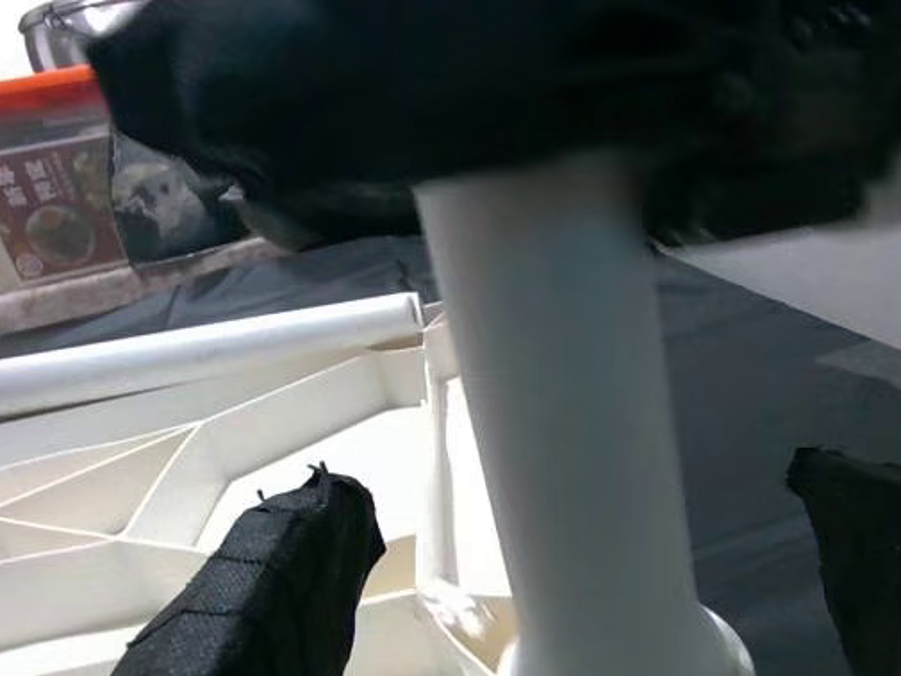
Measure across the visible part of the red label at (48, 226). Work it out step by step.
Actual size ≈ 17.2 cm
Opposite edges: (36, 147), (56, 274)
Size in the image = √((56 - 36)² + (274 - 147)²) = 129 px
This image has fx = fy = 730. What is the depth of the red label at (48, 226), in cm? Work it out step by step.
Depth = focal length × actual size / size in the image = 730 × 17.2 / 129 = 97.3 cm
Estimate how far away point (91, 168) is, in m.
1.013
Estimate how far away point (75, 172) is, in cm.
101.1
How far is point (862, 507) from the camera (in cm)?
8.5
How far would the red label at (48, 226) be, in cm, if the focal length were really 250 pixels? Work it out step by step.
Depth = focal length × actual size / size in the image = 250 × 17.2 / 129 = 33.3 cm
